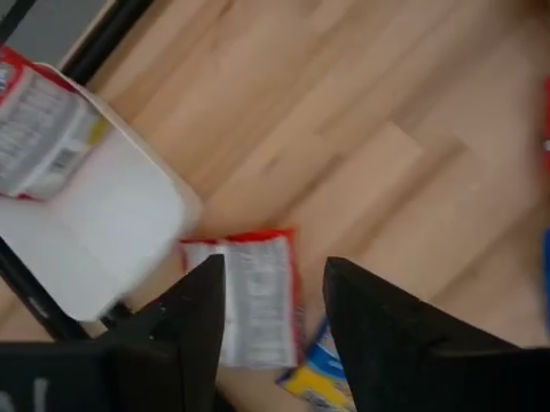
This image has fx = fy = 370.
[request] For a narrow frame that holds only half the photo, right or left, which half should go in so the white bin @ x=91, y=239 is included?
A: right
B: left
[reply] B
[request] Pushing the white bin @ x=91, y=239 from its right side in the image, would it travel toward the middle or the edge of the photo?
A: the edge
B: the middle
[reply] A
